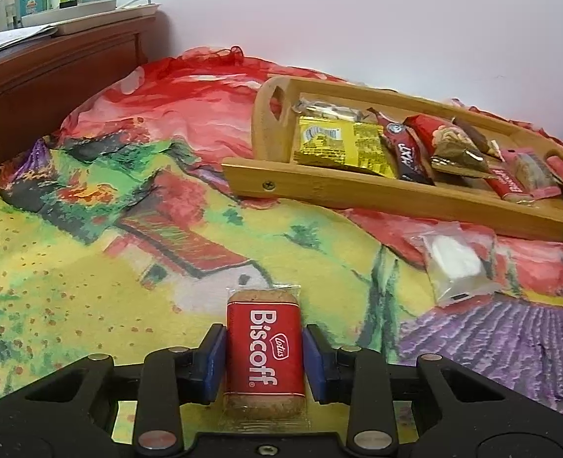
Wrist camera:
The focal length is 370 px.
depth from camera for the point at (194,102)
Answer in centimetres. 38.9 centimeters
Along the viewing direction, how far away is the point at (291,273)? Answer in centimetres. 20.5 centimeters
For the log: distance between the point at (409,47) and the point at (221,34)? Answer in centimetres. 37.1 centimeters
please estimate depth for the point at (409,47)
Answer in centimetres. 62.3 centimeters
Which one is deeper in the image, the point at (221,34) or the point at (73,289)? The point at (221,34)
